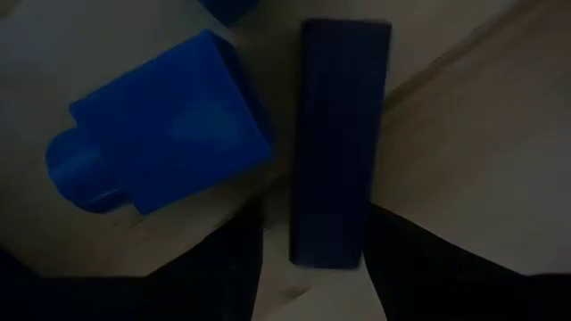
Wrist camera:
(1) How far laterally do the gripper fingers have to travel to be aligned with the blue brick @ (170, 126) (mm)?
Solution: 36 mm to the left
